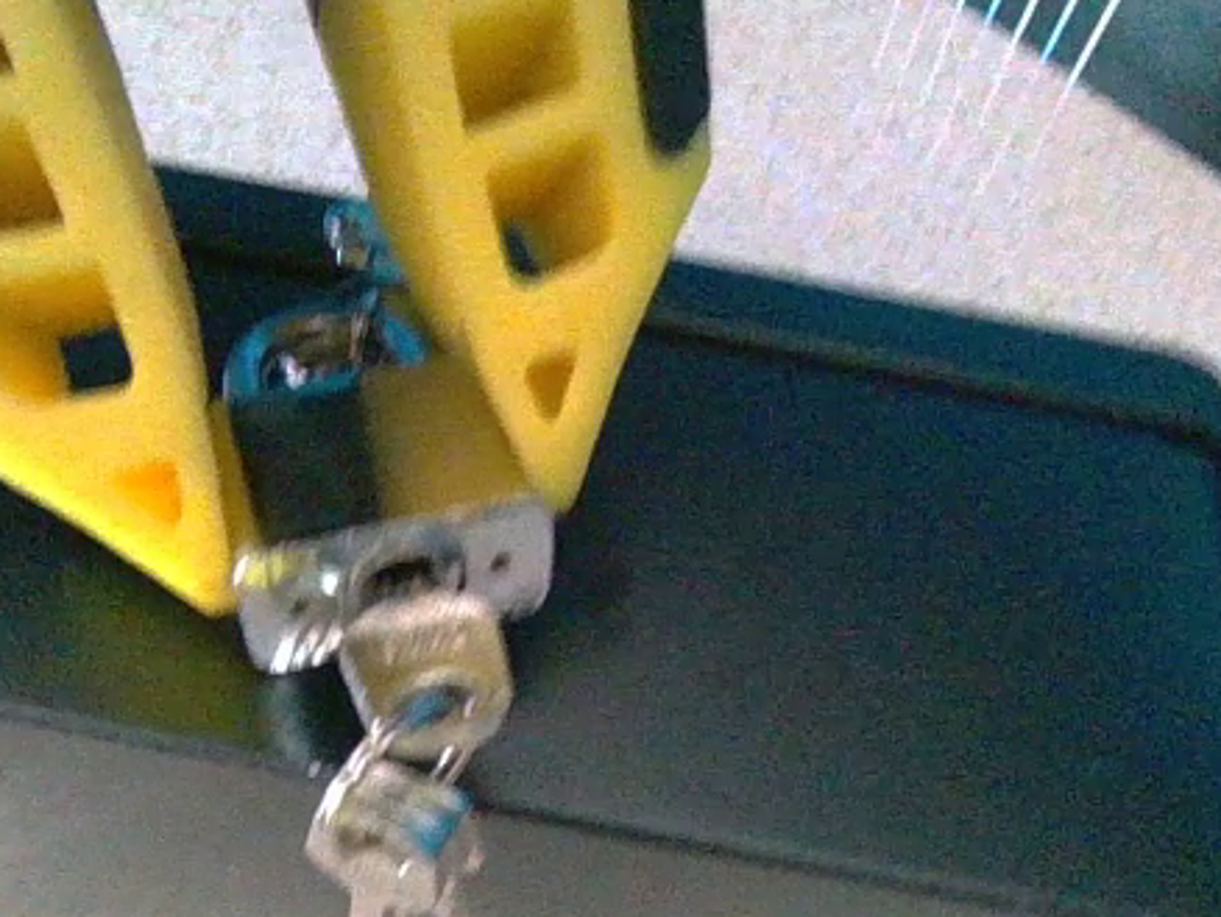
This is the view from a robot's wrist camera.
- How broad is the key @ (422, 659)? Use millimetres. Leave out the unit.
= 16
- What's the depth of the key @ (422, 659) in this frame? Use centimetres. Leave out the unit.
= 10
